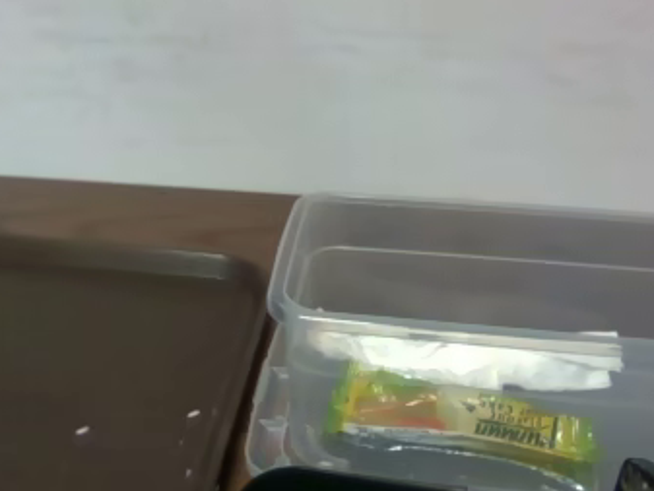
How far is the point at <621, 288> from where the picture was taken?
A. 15.0 inches
B. 32.2 inches
=> A.
Please report the distance between the lens and the point at <12, 208>.
A. 22.1 inches
B. 38.1 inches
=> A.
Estimate the camera's range to the point at <146, 348>.
A. 29.7 inches
B. 15.2 inches
=> B.
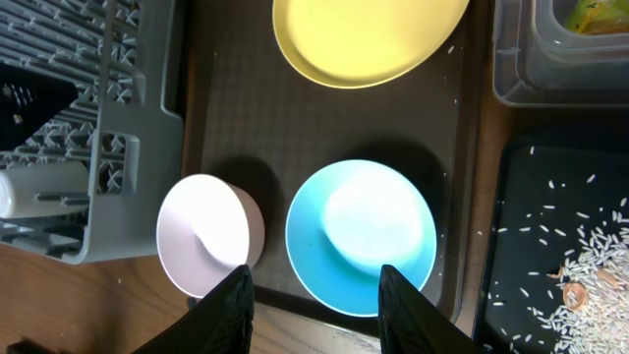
How far is the point at <488, 29> from where the picture was taken?
A. 10.1 inches
B. 18.5 inches
=> A.
Please report the distance between the lens and the point at <33, 293>.
A. 12.7 inches
B. 8.1 inches
C. 19.9 inches
D. 5.1 inches
=> C.
Estimate the camera's range to the point at <21, 209>.
A. 14.3 inches
B. 7.5 inches
=> A.
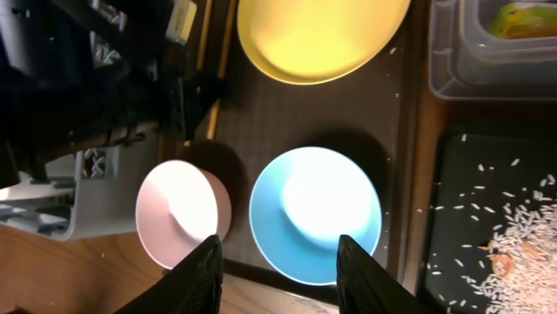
How far is the point at <221, 199> from where the picture was taken?
A. 12.0 inches
B. 16.9 inches
=> A.
Please report the distance between the lens and the point at <224, 133>.
A. 13.6 inches
B. 7.3 inches
=> A.
Estimate the camera's range to the point at <115, 245>.
A. 8.6 inches
B. 16.3 inches
=> B.
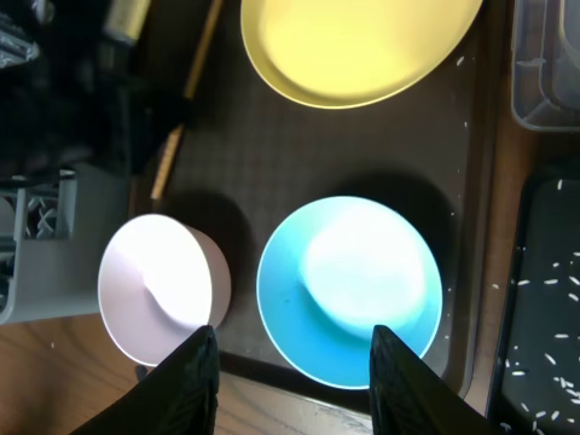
How far is the point at <441, 74> from where the picture was taken?
A. 20.9 inches
B. 10.7 inches
=> B.
Please report the distance between the lens and the point at <221, 52>.
A. 28.0 inches
B. 13.8 inches
=> B.
Estimate the camera's range to the point at <3, 393>.
A. 27.3 inches
B. 7.8 inches
C. 11.8 inches
D. 18.0 inches
=> D.
